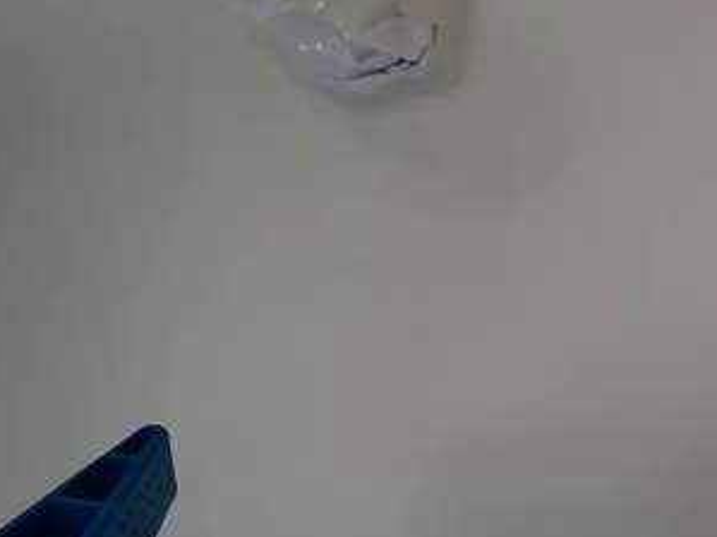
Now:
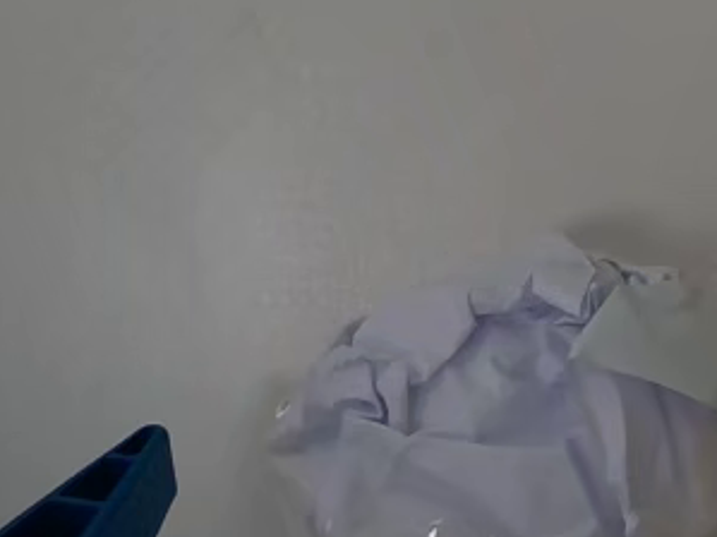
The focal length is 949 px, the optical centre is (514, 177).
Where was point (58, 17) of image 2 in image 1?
out of view
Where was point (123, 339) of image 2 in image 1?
out of view
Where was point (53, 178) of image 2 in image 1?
out of view
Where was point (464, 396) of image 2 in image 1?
out of view
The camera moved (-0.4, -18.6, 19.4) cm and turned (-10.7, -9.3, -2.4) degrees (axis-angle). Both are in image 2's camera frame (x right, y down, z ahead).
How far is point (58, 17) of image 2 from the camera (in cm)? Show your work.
Same point in image 1: out of view, so can't triangulate
Depth by eye: about 17.4 cm
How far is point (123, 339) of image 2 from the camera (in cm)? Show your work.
Same point in image 1: out of view, so can't triangulate
Depth by eye: about 17.1 cm
